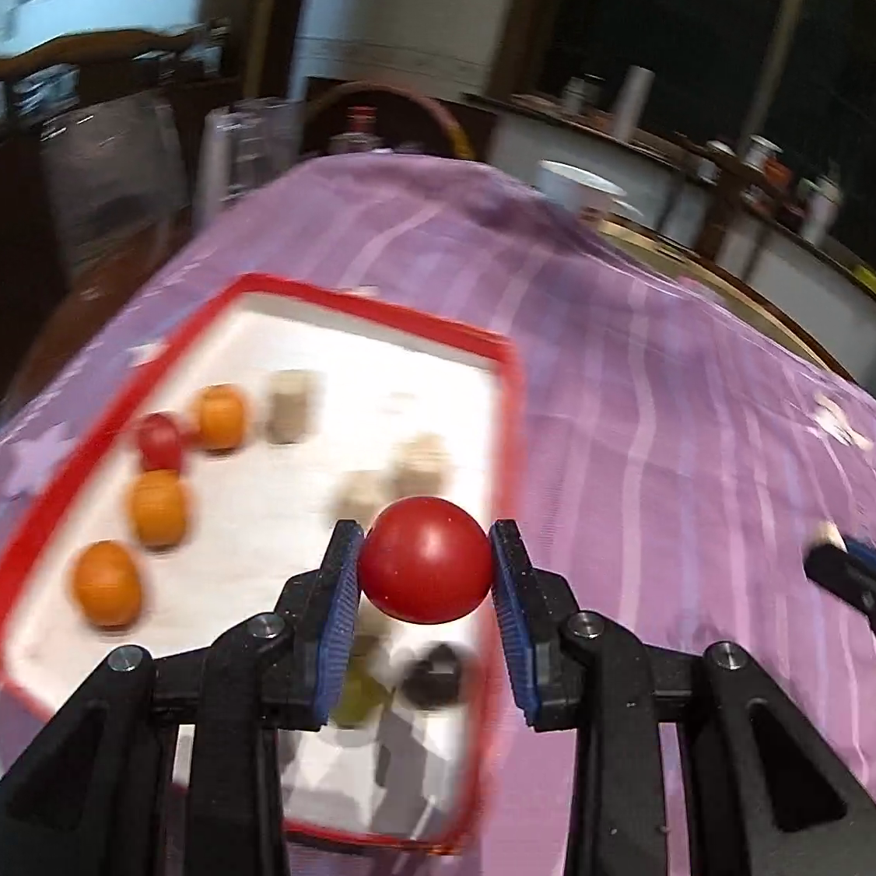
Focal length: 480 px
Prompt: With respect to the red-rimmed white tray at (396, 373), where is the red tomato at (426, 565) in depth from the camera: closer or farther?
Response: closer

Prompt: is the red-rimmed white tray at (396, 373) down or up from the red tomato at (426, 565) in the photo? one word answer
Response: up

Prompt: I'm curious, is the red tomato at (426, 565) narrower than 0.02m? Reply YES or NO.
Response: NO

